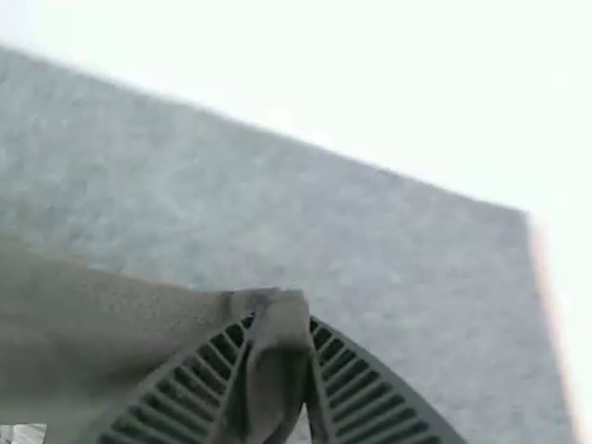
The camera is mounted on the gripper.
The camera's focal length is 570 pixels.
The depth at point (x=39, y=73) is forty-nine centimetres.
The picture puts point (x=463, y=99) at a depth of fifty-four centimetres.
Point (x=563, y=115) has a depth from the camera of fifty-five centimetres.
